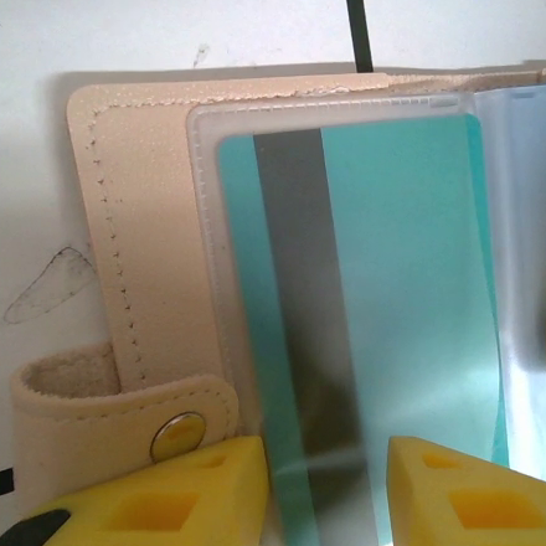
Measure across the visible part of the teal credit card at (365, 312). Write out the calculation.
Actual span ≈ 8.5 cm
Endpoints: (347, 125), (389, 540)
Apparent span = √((389 - 347)² + (540 - 125)²) = 417 px
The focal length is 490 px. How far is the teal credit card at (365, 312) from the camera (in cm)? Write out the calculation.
Depth = focal length × actual span / apparent span = 490 × 8.5 / 417 = 10.0 cm
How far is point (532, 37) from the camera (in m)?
0.118
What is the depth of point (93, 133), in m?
0.079
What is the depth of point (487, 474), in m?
0.073
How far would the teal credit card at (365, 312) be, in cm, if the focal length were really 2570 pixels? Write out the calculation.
Depth = focal length × actual span / apparent span = 2570 × 8.5 / 417 = 52.4 cm
